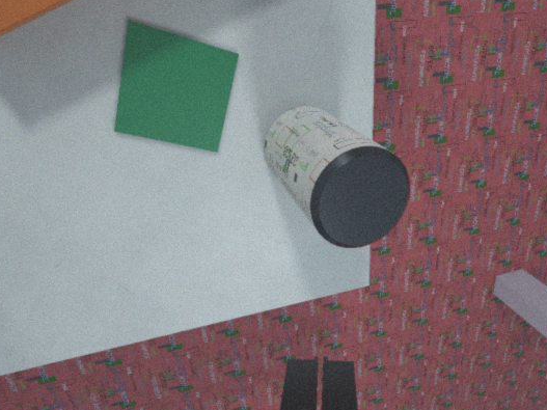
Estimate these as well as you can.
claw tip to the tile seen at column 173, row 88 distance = 27.5 cm.
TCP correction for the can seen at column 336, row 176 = 0.6 cm to the right and 1.9 cm up.
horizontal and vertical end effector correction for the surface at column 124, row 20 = 13.0 cm to the left and 10.7 cm up.
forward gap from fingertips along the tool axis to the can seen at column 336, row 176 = 16.8 cm.
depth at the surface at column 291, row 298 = 43.9 cm.
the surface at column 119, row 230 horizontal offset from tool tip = 16.0 cm to the left.
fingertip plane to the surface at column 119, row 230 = 24.6 cm.
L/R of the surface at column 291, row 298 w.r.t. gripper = Left.
